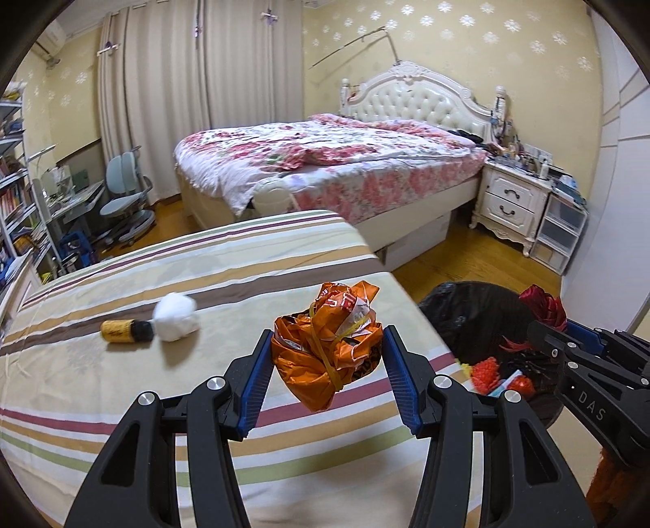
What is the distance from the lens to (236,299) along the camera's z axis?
9.65 inches

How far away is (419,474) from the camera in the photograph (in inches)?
4.46

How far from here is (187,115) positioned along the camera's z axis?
191.6cm

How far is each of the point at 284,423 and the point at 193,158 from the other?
1.331 metres

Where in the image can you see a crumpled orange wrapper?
(329,345)

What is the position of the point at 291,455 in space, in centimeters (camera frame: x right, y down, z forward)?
(-2.4, 11.8, 12.8)

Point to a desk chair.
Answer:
(126, 195)

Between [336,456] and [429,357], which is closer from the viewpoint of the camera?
[336,456]

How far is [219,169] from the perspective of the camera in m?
0.739

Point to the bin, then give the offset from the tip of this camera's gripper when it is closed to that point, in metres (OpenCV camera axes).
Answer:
[467, 313], offset (0.227, 0.030, 0.226)

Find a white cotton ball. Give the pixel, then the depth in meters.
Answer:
[177,317], 0.183 meters

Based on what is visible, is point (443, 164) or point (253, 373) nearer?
point (253, 373)

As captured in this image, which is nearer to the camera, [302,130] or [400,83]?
[302,130]

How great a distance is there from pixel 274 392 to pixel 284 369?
84mm

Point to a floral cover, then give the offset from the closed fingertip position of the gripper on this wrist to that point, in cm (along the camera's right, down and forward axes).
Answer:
(325,163), offset (-0.8, -37.3, 58.4)

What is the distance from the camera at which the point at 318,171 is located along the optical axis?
2.249ft

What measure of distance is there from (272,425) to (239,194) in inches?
23.01

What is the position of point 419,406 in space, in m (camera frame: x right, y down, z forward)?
(0.029, 0.042, 0.066)

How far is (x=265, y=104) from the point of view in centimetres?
241.4

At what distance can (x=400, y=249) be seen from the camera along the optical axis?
1.222m

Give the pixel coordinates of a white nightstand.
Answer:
(512, 199)

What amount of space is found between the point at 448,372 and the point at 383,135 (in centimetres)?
147.6

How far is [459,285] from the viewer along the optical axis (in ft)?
1.168
